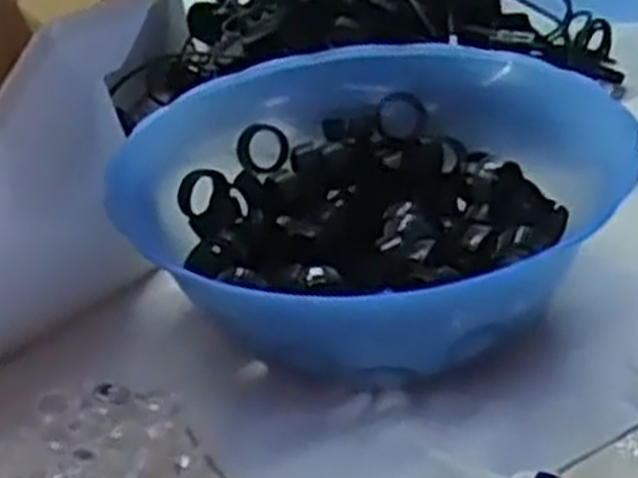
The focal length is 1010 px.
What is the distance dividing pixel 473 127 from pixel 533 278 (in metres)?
0.212

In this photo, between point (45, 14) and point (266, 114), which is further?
point (266, 114)

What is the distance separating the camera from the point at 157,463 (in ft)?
1.419

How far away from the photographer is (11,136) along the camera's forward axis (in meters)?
0.387

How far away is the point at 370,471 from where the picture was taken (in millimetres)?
428

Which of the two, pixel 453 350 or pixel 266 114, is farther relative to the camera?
pixel 266 114

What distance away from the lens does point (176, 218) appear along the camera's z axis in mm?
531

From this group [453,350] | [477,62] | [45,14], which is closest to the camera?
[453,350]

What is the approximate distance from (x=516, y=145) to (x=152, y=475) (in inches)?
11.36

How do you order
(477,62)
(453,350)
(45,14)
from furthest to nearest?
(477,62), (45,14), (453,350)

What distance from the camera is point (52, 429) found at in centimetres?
44.8

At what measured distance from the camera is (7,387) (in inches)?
19.12

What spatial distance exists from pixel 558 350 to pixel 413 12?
253 millimetres

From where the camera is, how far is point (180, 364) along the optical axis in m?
0.502

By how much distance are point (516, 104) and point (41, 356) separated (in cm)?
28.9

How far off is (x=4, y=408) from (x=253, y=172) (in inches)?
7.36

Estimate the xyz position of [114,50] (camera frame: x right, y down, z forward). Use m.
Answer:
(-0.099, -0.091, 0.482)

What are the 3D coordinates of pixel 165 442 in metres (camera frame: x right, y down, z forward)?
(-0.068, 0.090, 0.445)

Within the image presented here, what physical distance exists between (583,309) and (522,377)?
60 millimetres

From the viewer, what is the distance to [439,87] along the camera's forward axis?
1.942 feet

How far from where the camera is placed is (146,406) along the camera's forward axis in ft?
1.519

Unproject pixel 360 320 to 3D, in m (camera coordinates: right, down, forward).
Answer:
(0.016, 0.032, 0.398)
